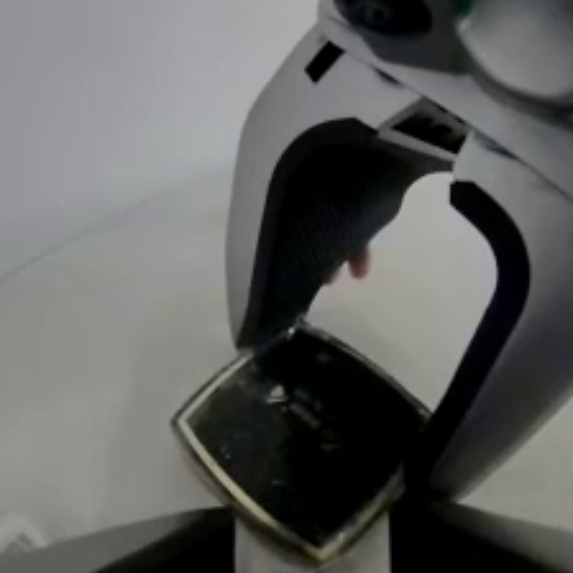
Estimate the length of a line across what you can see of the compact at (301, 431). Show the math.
Actual span ≈ 6.3 cm
Edge pixels: (233, 364), (382, 512)
Span in the image = √((382 − 233)² + (512 − 364)²) = 210 px
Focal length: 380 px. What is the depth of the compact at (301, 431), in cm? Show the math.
Depth = focal length × actual span ÷ span in the image = 380 × 6.3 ÷ 210 = 11.4 cm
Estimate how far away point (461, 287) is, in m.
0.189
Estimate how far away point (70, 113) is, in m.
0.161
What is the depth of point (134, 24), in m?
0.155
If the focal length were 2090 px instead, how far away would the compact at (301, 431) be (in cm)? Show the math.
Depth = focal length × actual span ÷ span in the image = 2090 × 6.3 ÷ 210 = 62.7 cm
